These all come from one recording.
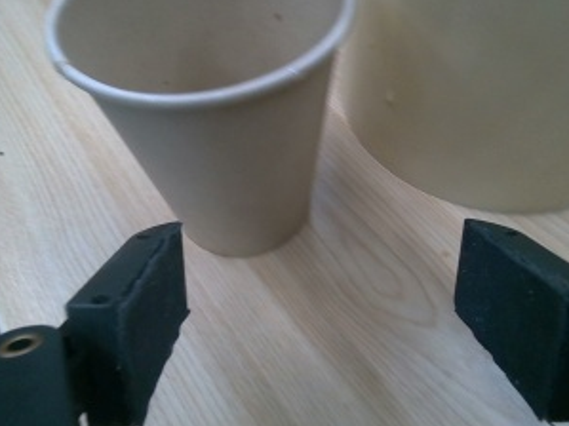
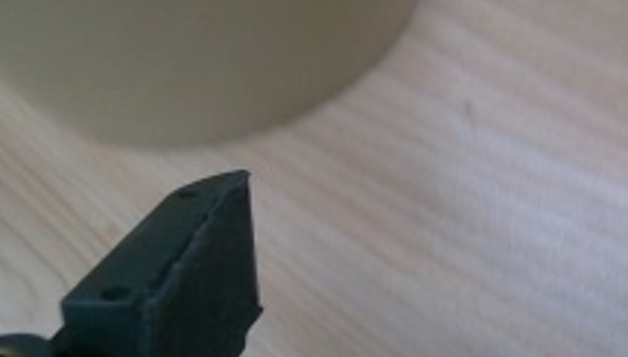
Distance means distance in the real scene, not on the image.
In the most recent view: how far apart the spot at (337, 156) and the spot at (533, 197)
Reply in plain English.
~5.1 cm
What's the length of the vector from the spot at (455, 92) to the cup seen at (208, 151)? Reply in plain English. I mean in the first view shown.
Somewhere around 7.7 cm.
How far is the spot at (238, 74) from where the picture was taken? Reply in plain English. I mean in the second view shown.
Somewhere near 15.1 cm.
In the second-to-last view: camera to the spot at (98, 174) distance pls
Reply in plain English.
That's 17.8 cm.
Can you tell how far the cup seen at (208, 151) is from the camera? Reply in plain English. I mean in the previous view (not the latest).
Maybe 9.5 cm.
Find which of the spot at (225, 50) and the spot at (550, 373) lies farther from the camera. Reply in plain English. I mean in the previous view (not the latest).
The spot at (225, 50) is further away.
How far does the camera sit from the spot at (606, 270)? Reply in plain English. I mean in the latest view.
I'd say 13.7 cm.
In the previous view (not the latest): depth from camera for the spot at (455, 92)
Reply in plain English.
Depth: 12.3 cm.
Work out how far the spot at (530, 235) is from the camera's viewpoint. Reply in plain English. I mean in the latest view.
Maybe 14.5 cm.
